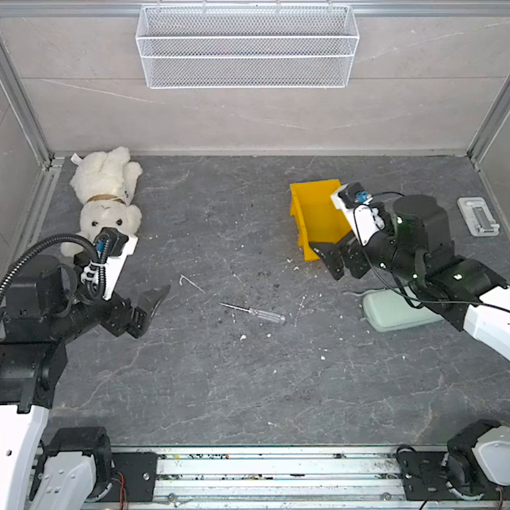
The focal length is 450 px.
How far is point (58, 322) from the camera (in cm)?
55.3
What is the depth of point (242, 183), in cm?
117.4
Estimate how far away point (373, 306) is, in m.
0.917
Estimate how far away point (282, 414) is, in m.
0.820
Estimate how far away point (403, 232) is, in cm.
61.1
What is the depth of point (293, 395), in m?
0.839
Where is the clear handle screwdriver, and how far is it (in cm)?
(263, 314), 92.8 cm
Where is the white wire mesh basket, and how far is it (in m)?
(318, 58), 1.011 m
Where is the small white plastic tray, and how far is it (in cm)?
(474, 210), 109.9 cm
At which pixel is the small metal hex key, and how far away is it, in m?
(192, 283), 0.988 m
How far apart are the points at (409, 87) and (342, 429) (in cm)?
77.6
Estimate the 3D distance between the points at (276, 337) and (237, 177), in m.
0.438
